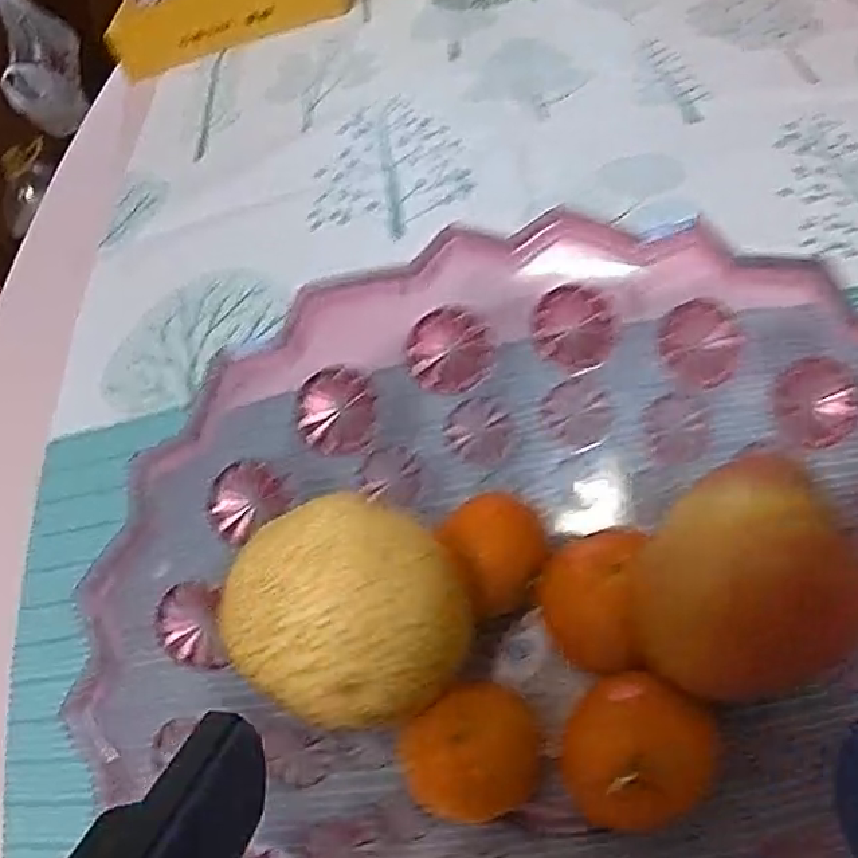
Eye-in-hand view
Q: To line the yellow pear up horizontally with the red-yellow apple in the image, which way should it not slide, left or right?
1) right 2) left
A: 2
Q: Which side border of the image, left or right, has less space between it and the red-yellow apple?
1) right 2) left
A: 1
Q: Is it true that the yellow box seen at (230, 0) is anywhere but the right half of the image?
1) yes 2) no
A: 1
Q: For someone behind the camera facing the same way, is the yellow box seen at (230, 0) on their right-hand side?
1) no 2) yes
A: 1
